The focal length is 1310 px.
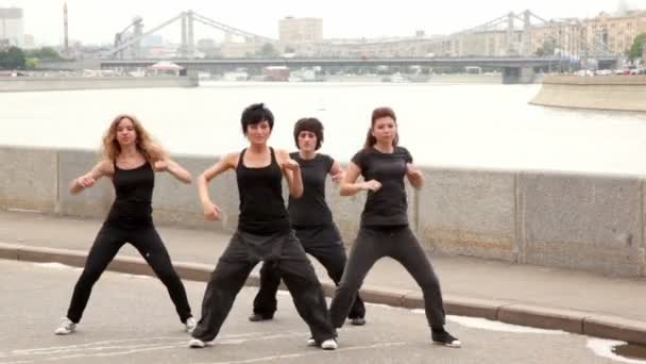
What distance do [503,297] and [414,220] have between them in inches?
100

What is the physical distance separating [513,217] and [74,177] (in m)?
5.51

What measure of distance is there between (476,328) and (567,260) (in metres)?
2.24

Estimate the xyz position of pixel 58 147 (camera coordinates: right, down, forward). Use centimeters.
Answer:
(-290, -38, 1434)

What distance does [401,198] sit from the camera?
7.29 meters

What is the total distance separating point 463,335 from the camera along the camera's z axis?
25.4ft

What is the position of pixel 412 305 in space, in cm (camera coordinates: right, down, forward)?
(60, 83, 874)

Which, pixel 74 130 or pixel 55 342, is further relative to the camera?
pixel 74 130

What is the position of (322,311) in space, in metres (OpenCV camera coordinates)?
(0.00, 0.72, 7.25)

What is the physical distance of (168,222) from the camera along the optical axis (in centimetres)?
1312

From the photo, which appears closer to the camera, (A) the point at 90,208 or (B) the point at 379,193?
(B) the point at 379,193

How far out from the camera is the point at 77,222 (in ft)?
44.1

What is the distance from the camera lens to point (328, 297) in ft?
30.5

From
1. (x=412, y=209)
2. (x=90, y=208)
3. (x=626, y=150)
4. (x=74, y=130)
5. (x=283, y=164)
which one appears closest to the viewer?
(x=283, y=164)

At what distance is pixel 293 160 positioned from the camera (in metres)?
7.35

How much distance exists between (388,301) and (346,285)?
1.56 m

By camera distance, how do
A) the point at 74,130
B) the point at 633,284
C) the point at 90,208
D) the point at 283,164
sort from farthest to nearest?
the point at 74,130, the point at 90,208, the point at 633,284, the point at 283,164

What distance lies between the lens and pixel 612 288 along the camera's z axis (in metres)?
9.03

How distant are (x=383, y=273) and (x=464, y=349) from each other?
2.61 meters

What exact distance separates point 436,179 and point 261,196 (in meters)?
4.24

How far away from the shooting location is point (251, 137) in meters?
7.05

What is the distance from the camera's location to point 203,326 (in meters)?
7.26

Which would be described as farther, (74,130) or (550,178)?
(74,130)
